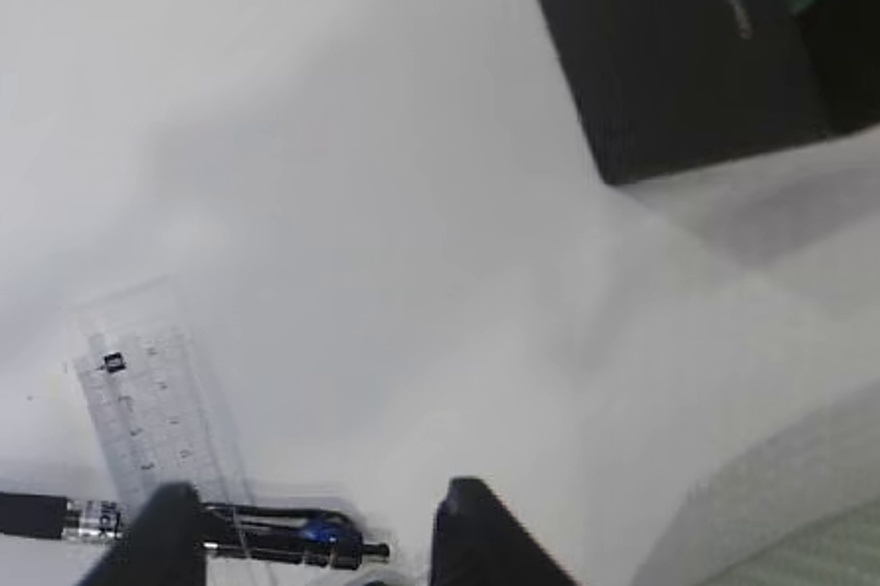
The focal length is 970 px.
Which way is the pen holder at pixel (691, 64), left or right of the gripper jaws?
Confirmed: right.

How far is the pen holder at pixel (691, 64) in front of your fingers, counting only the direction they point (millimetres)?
I'd say 145 millimetres.

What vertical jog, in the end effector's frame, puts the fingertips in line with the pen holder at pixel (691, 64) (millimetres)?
Go 27 millimetres up.

